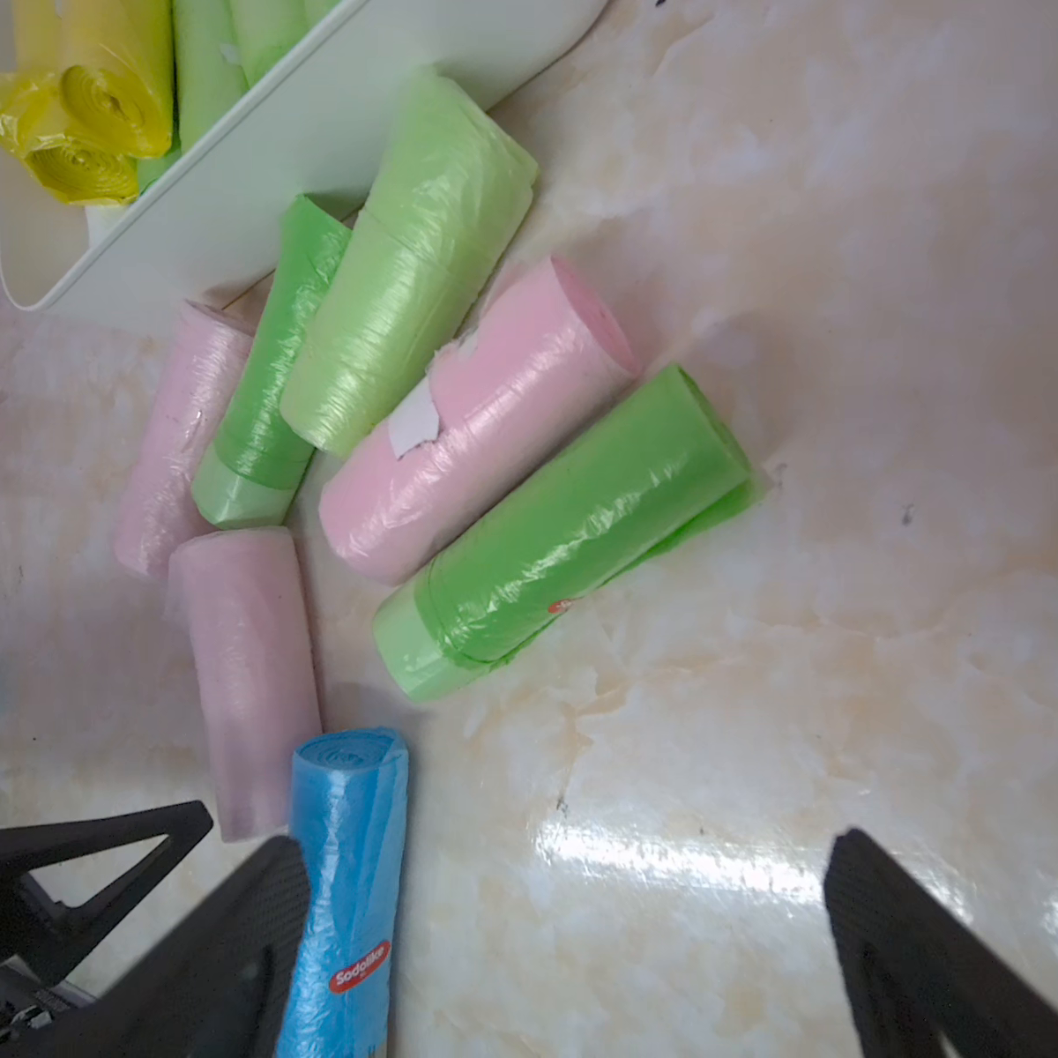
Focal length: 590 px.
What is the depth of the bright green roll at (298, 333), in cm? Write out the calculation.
Physical size ≈ 14.4 cm
Endpoints: (232, 528), (337, 220)
Size in the image = √((337 - 232)² + (528 - 220)²) = 325 px
Depth = focal length · physical size / size in the image = 590 · 14.4 / 325 = 26.1 cm
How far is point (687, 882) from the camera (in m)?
0.21
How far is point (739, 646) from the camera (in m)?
0.20
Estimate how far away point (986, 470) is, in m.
0.17
